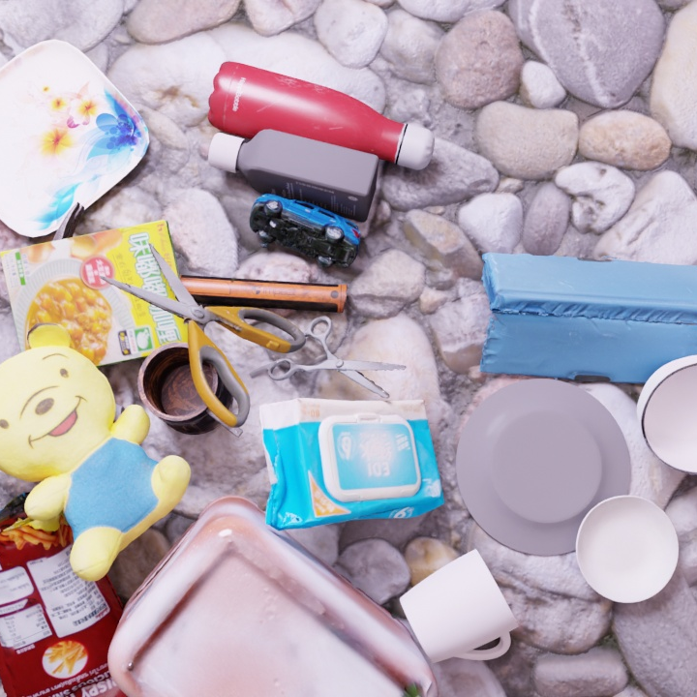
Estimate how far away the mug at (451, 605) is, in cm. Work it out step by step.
Opposite edges: (444, 565), (494, 658)
True size parallel to the image plane ≈ 10.2 cm
Apparent size = √((494 − 444)² + (658 − 565)²) = 106 px
Focal length ≈ 890 px
Depth = focal length × true size ÷ apparent size = 890 × 10.2 ÷ 106 = 85.6 cm
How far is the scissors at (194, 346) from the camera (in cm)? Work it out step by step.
Opposite edges: (103, 277), (244, 384)
True size parallel to the image plane ≈ 16.5 cm
Apparent size = √((244 − 103)² + (384 − 277)²) = 177 px
Depth = focal length × true size ÷ apparent size = 890 × 16.5 ÷ 177 = 83.0 cm
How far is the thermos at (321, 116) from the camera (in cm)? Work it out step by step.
Opposite edges: (211, 93), (432, 155)
True size parallel to the image plane ≈ 24.4 cm
Apparent size = √((432 − 211)² + (155 − 93)²) = 230 px
Depth = focal length × true size ÷ apparent size = 890 × 24.4 ÷ 230 = 94.4 cm
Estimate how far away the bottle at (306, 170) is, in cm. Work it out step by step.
Opposite edges: (212, 142), (377, 192)
True size parallel to the image plane ≈ 17.9 cm
Apparent size = √((377 − 212)² + (192 − 142)²) = 172 px
Depth = focal length × true size ÷ apparent size = 890 × 17.9 ÷ 172 = 92.6 cm
